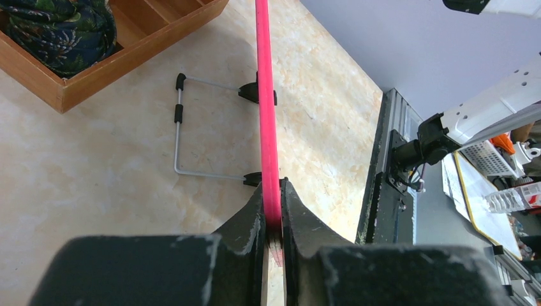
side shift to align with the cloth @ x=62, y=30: 20.6 cm left
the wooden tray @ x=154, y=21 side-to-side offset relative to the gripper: 16.8 cm left
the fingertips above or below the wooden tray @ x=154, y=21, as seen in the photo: below
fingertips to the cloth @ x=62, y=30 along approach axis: 17.9 cm
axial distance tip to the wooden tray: 30.2 cm
